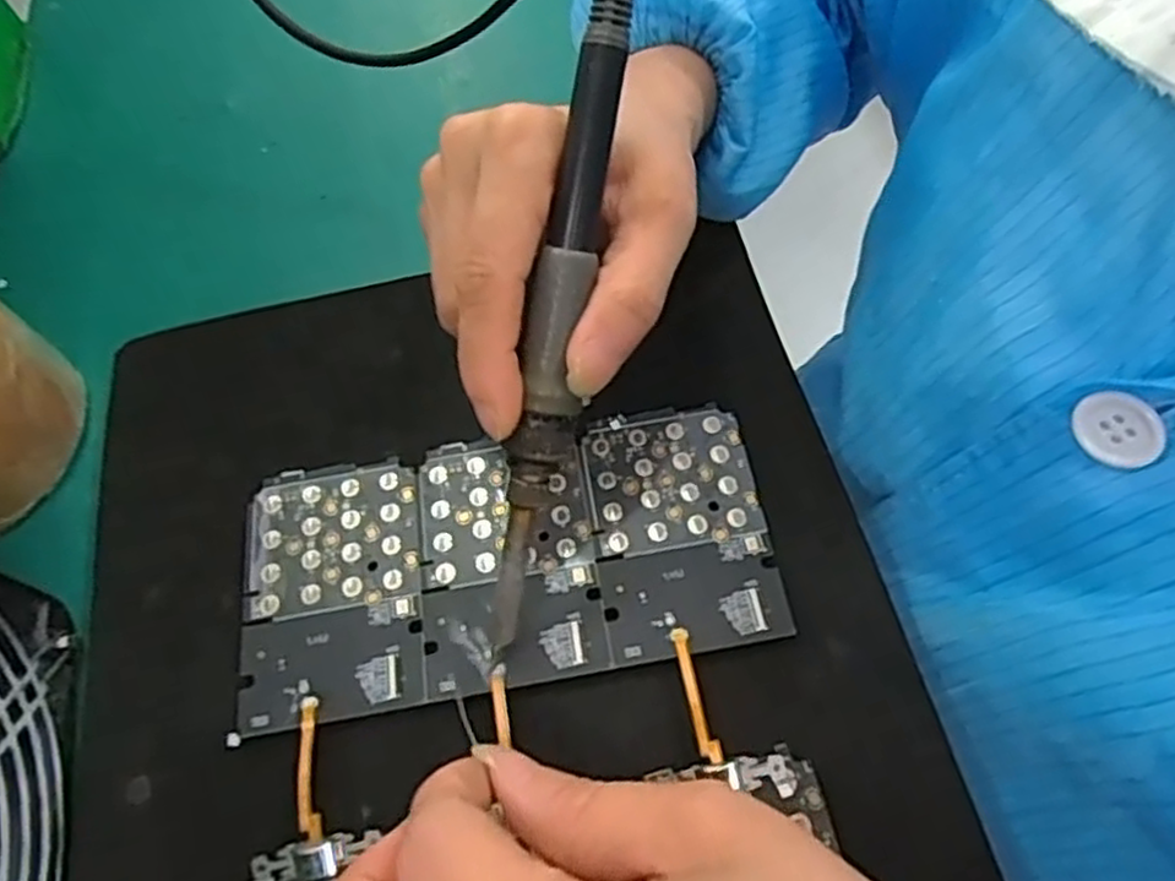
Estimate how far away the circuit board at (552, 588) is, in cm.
26.6
